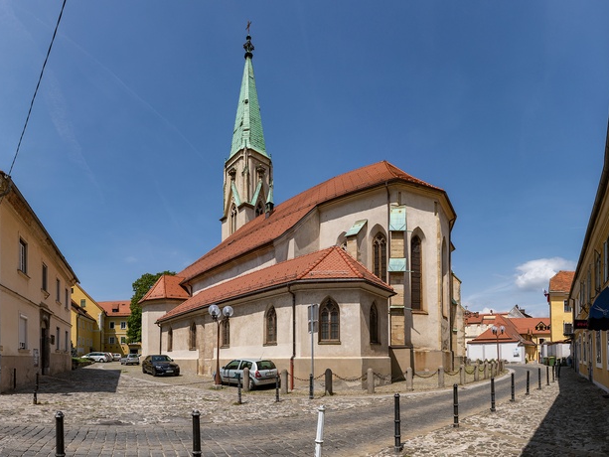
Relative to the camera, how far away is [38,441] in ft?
30.3

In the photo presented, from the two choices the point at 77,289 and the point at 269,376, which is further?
the point at 77,289

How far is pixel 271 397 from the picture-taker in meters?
17.6

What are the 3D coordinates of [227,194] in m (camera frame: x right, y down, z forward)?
(-8.52, -3.77, 55.47)

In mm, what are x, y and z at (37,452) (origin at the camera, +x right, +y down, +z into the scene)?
(-4440, 3721, 8378)

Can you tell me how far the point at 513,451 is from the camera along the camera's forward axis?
864cm

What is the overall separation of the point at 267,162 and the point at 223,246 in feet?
42.7

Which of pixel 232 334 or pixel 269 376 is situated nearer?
pixel 269 376

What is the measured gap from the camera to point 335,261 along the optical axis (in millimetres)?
23270

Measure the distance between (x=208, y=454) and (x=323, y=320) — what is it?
1376 cm

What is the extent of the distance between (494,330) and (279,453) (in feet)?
115

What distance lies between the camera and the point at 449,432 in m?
10.3

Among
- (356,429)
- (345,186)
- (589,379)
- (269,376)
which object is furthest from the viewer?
(345,186)

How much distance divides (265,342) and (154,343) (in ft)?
69.3

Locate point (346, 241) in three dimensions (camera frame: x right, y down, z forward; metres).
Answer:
(2.50, 0.80, 30.27)

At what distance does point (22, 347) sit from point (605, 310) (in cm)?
1982

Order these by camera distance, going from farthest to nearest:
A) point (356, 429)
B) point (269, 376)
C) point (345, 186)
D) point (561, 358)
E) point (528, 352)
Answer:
1. point (528, 352)
2. point (561, 358)
3. point (345, 186)
4. point (269, 376)
5. point (356, 429)

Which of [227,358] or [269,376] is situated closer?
[269,376]

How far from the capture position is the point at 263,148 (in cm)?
5480

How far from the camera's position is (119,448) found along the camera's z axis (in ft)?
29.4

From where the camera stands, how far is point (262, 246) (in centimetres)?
3110

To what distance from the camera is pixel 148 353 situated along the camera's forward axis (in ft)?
140

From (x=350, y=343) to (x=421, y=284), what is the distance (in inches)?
360
